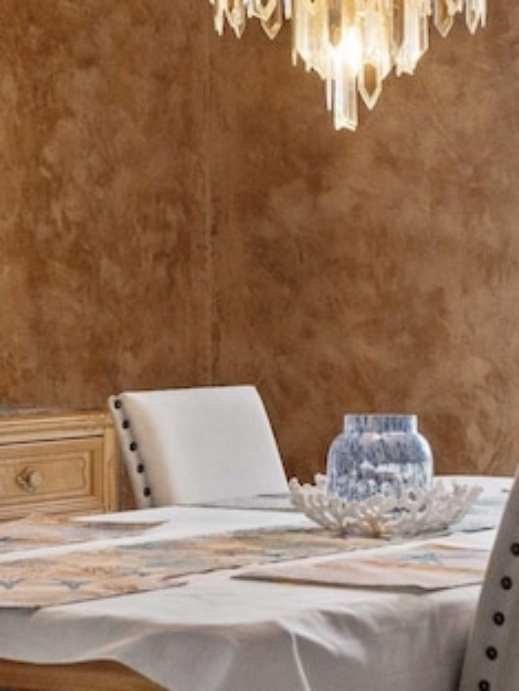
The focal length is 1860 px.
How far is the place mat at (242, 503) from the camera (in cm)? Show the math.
Opposite edges: (192, 502), (292, 502)
True size ≈ 20.5 cm
Apparent size = 292 - 192 = 100 px
Distance = focal length × true size / apparent size = 1860 × 20.5 / 100 = 381.3 cm
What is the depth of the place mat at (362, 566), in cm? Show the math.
Opposite edges: (236, 573), (485, 573)
True size ≈ 36.5 cm
Apparent size = 485 - 236 = 249 px
Distance = focal length × true size / apparent size = 1860 × 36.5 / 249 = 272.7 cm
